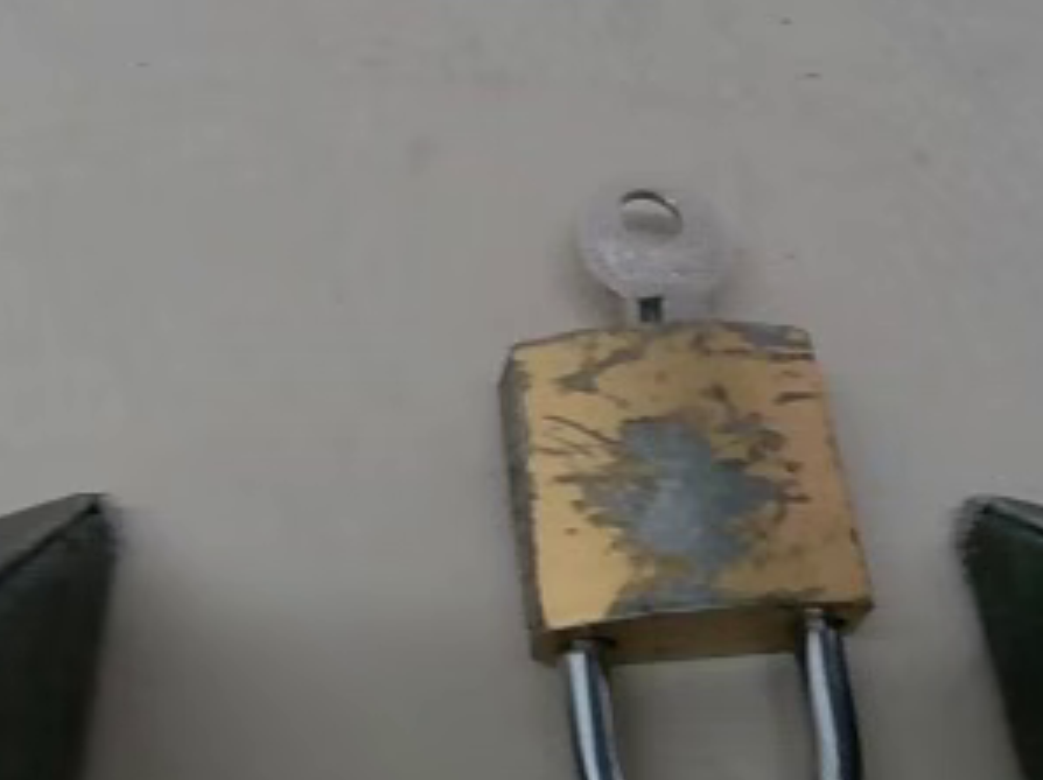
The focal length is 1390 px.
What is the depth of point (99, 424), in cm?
11.1
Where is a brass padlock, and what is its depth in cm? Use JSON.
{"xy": [684, 487], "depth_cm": 10.0}
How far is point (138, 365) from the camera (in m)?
0.113
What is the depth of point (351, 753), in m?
0.099
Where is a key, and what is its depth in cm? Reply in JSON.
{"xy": [649, 257], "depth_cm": 11.5}
